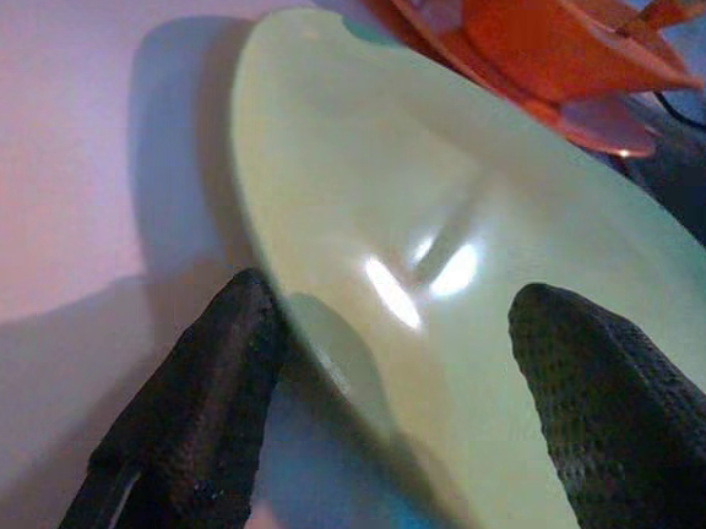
**Question:** Point (449,327) is it farther from camera than point (566,453)? (Y/N)
**Answer:** Y

**Question:** Please tell me the depth of point (419,298) as seen from the camera. Measure in centimeters. A rough figure will do.
**Answer:** around 14 centimetres

**Question:** Which lies at the greater depth: point (435,206) or point (368,261)?
**Answer:** point (435,206)

**Question:** Hey, which is nearer the camera, point (647,141) or point (126,90)?
**Answer:** point (126,90)

**Question:** Length of the straight line joining point (566,453) and point (419,298), in centimeters? A rough figure will do.
**Answer:** around 7 centimetres

**Question:** How distant is point (368,261) from point (435,206), in centimeters? A rough figure will do.
**Answer:** around 4 centimetres

